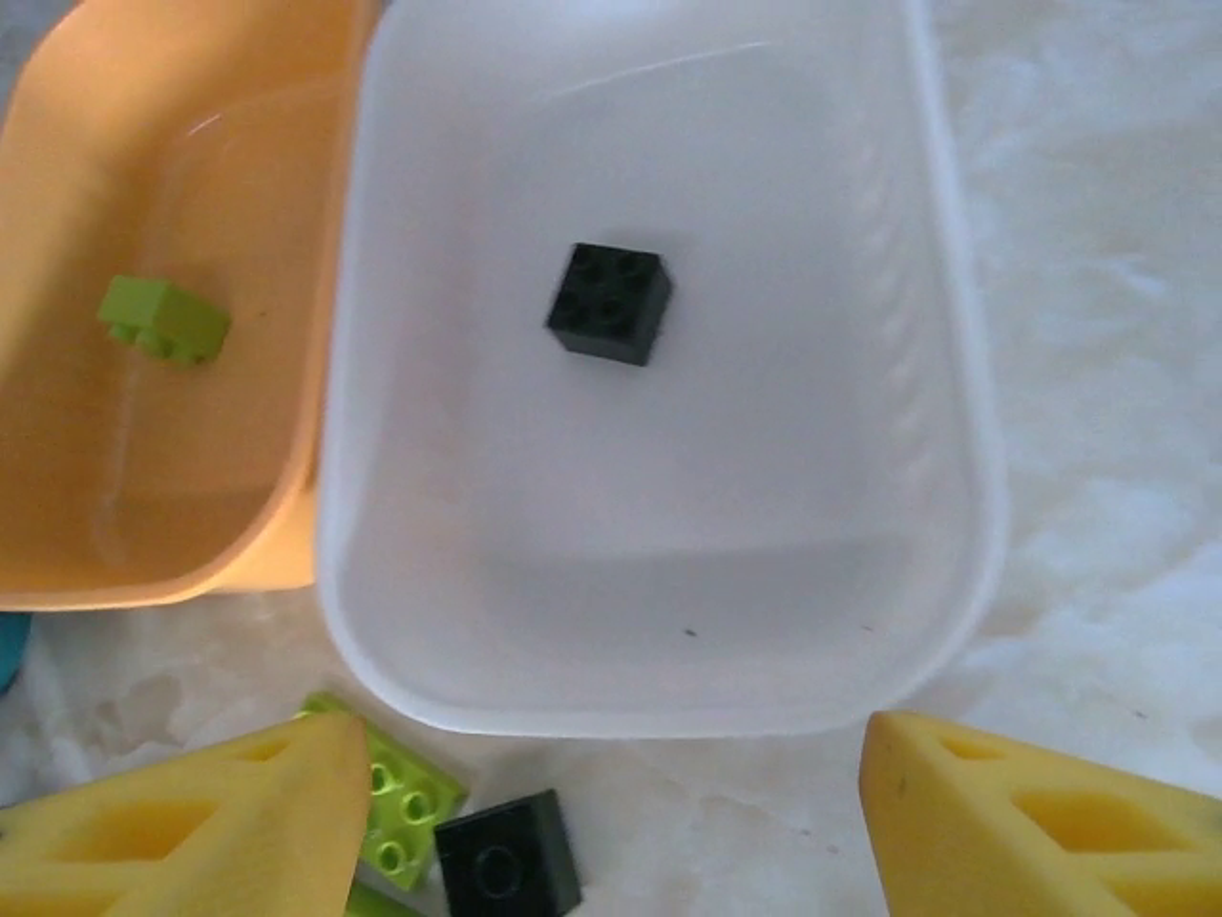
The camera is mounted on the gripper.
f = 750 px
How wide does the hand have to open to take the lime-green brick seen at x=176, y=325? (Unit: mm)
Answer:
That'd be about 28 millimetres.
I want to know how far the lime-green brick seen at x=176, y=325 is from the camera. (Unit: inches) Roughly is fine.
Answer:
About 11 inches.
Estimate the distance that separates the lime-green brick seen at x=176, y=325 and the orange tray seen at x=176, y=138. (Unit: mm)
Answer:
~111 millimetres
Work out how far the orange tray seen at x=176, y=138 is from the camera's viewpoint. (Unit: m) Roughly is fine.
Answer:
Roughly 0.34 metres.
